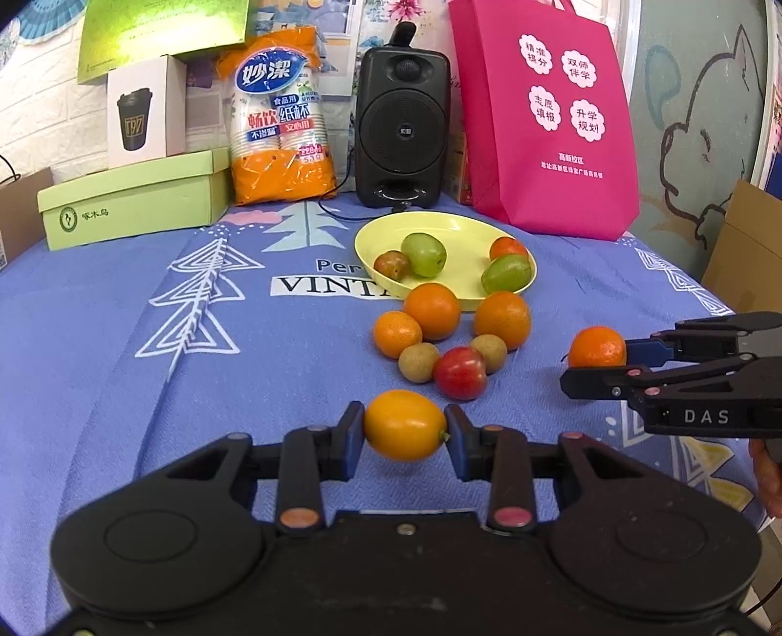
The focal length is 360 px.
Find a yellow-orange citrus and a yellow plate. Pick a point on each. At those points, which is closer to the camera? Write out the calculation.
Yellow-orange citrus: pixel (404, 424), depth ≈ 13.2 cm
Yellow plate: pixel (465, 230), depth ≈ 42.5 cm
Depths: 13.2 < 42.5
Closer: yellow-orange citrus
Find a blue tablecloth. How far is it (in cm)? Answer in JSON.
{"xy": [147, 342], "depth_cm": 21.7}
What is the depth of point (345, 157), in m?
0.554
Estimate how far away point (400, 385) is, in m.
0.223
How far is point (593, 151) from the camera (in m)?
0.469
